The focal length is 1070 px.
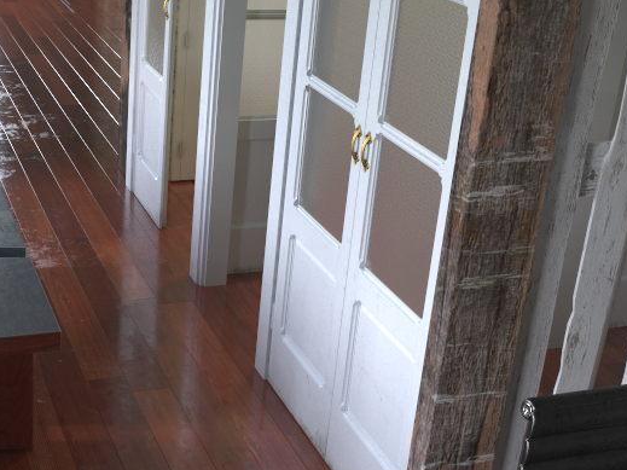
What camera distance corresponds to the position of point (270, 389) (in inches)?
154

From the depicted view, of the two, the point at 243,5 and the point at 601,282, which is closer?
the point at 601,282

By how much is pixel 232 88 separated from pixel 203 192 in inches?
18.4

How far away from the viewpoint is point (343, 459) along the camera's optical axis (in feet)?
11.2

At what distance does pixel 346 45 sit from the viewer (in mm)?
3203

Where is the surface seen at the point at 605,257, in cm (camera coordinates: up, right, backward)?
(-5, 63, -239)

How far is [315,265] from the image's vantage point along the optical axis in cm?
351

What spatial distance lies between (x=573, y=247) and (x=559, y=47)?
7.58 ft

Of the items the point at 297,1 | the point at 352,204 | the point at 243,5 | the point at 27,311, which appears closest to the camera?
the point at 27,311

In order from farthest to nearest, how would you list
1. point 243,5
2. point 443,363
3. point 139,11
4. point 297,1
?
point 139,11 > point 243,5 > point 297,1 > point 443,363

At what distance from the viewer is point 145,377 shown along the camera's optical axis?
3890mm

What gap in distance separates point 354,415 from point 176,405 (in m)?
0.73

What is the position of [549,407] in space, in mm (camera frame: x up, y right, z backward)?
(-316, 428, -2021)

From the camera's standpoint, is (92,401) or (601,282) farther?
(92,401)

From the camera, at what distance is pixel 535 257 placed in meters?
2.31

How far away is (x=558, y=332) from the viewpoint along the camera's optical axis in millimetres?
4428

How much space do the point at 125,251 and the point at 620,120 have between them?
3.04 m

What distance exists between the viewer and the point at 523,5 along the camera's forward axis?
2.00 meters

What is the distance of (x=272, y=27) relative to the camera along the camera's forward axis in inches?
173

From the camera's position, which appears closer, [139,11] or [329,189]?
[329,189]

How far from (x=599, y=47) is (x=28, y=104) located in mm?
5296

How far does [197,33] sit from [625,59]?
2250 mm

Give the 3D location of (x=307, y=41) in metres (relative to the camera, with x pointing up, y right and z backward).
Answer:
(0.62, -0.02, -3.42)
